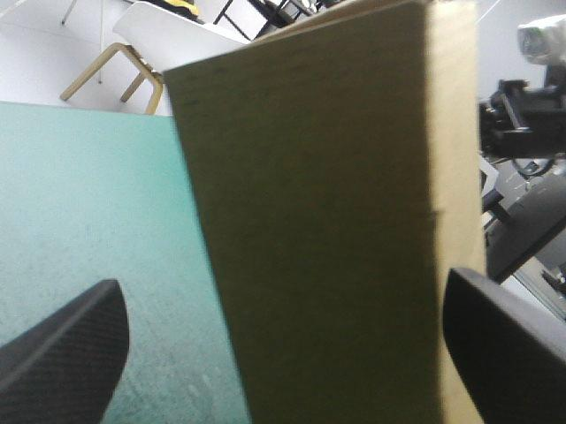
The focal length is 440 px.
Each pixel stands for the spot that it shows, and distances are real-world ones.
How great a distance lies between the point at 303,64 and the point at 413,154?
35 mm

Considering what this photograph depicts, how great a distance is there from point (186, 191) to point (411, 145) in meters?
0.63

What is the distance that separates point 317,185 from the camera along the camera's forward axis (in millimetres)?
118

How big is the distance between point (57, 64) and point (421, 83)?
2702mm

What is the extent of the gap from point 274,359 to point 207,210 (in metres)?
0.05

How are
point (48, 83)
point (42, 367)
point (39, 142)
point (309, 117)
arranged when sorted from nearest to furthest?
point (42, 367) → point (309, 117) → point (39, 142) → point (48, 83)

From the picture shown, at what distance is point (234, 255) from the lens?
0.13 metres

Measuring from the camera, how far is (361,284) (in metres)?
0.12

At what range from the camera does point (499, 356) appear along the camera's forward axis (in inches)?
3.67

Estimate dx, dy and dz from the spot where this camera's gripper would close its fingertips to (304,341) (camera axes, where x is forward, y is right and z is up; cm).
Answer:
(1.5, 0.6, -1.5)

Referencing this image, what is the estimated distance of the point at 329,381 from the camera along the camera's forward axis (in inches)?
5.37

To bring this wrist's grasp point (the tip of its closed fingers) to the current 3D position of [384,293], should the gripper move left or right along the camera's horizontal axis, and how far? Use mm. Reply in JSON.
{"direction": "right", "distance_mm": 28}

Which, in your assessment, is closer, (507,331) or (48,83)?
(507,331)

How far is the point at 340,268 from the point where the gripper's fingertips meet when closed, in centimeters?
1.9

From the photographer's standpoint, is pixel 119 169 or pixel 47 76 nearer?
pixel 119 169

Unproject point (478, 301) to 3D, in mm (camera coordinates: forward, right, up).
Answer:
(101, 45, -25)

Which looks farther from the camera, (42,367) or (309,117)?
(309,117)

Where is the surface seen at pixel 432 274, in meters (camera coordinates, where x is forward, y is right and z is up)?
(0.116, 0.041, -0.022)

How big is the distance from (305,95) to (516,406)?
0.08 m

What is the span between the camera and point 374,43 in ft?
0.34

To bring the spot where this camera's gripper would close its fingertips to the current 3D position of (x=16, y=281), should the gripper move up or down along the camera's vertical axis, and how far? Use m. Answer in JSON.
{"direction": "down", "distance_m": 0.054}

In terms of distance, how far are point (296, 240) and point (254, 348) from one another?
42mm

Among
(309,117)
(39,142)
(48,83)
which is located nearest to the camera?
(309,117)

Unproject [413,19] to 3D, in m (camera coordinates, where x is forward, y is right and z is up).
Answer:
(0.098, 0.030, 0.038)

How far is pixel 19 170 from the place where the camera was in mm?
499

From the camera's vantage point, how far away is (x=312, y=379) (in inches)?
5.44

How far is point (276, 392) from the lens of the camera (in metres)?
0.14
